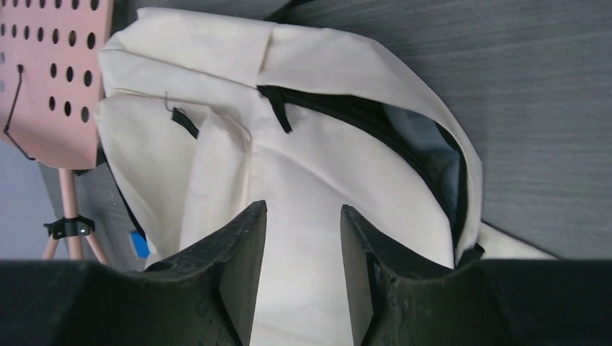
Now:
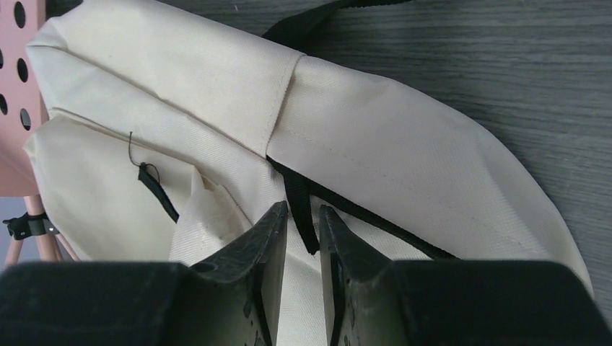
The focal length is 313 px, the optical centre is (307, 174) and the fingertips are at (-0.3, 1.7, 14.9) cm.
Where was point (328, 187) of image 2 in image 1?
[295, 88]
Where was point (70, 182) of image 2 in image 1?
[125, 128]
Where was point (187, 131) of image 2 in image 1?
[204, 84]
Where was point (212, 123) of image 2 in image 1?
[221, 75]
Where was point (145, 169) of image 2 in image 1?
[176, 110]
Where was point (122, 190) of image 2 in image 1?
[160, 130]
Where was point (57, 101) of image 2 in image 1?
[116, 84]
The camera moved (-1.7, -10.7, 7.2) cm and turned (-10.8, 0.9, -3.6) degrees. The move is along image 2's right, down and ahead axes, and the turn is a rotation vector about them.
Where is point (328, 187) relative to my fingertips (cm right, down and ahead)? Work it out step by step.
Same point in image 1: (295, 88)
Lens distortion: small
Without the rotation = (295, 88) rotated by (10.8, -0.9, 3.6) degrees = (297, 19)
Shift in y = 19 - 187 = -168 px
Pixels from centre = 19 - 174 = -155 px
Depth = (focal length * move down - pixels from centre * move ahead) / shift = (313 * (-10.7) - (-155) * 7.2) / (-168) = (-3349.1 - (-1116)) / (-168) = -2233.1 / (-168) = 13.3 cm
Right of the camera = (x - centre x) * depth / focal length = (328 - 307) * 13.3 / 313 = 0.9 cm
Down from the camera = (y - centre y) * depth / focal length = (187 - 174) * 13.3 / 313 = 0.6 cm
Offset = (right, down, depth) - fingertips = (0.9, 0.6, 13.3) - (-0.3, 1.7, 14.9) = (1.2, -1.1, -1.6) cm
Between the fingers? no
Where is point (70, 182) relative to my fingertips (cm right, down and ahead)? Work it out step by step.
Same point in image 1: (125, 128)
Lens distortion: small
Without the rotation = (125, 128) rotated by (10.8, -0.9, 3.6) degrees = (114, 52)
Shift in y = 52 - 182 = -130 px
Pixels from centre = 52 - 174 = -122 px
Depth = (focal length * move down - pixels from centre * move ahead) / shift = (313 * (-10.7) - (-122) * 7.2) / (-130) = (-3349.1 - (-878.4)) / (-130) = -2470.7 / (-130) = 19.0 cm
Right of the camera ~ -14.6 cm
Down from the camera ~ 0.5 cm
Offset = (right, down, depth) - fingertips = (-14.6, 0.5, 19.0) - (-0.3, 1.7, 14.9) = (-14.3, -1.2, 4.1) cm
Between the fingers? no
